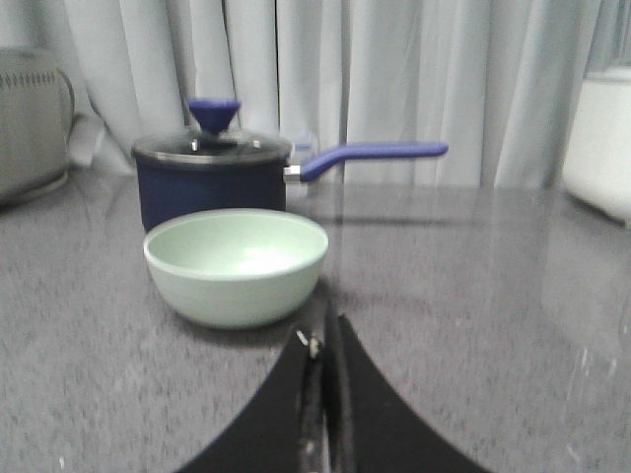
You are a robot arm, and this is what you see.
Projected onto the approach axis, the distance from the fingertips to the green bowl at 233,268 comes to 10.9 inches.
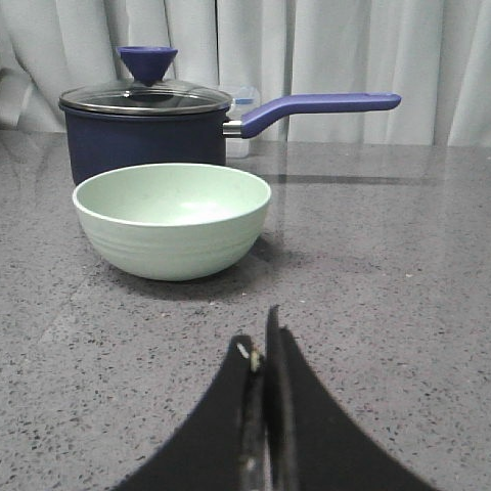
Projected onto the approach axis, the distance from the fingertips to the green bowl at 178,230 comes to 6.8 inches.
